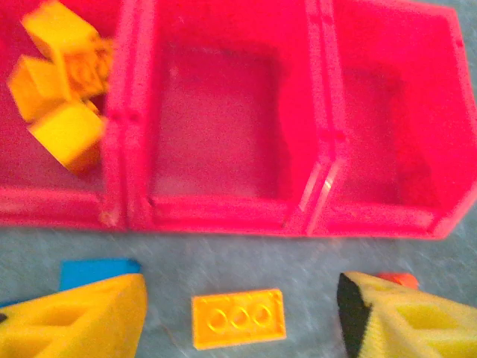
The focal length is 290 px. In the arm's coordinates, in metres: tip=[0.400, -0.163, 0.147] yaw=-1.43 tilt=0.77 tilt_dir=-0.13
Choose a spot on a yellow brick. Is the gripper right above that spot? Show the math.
Yellow brick: pixel (70, 130)
Spot straight below the gripper: (196, 276)
Error right in the image ≈ -0.089 m
Error up in the image ≈ 0.093 m
Image right, in the arm's axes = (cos(yaw), sin(yaw)) = (cos(-1.43), sin(-1.43)) = (0.140, -0.990)
Image up, in the arm's axes = (-sin(yaw), cos(yaw)) = (0.990, 0.140)
Move = error right · image right + error up · image up = -0.089 · (0.140, -0.990) + 0.093 · (0.990, 0.140) = (0.080, 0.101) m
New position = tip + move = (0.400, -0.163) + (0.080, 0.101) = (0.480, -0.062) m
Length of the move = √(0.080² + 0.101²) = 0.129 m
Lined up (within 0.02 m)? 0.129 ≥ 0.02, so no
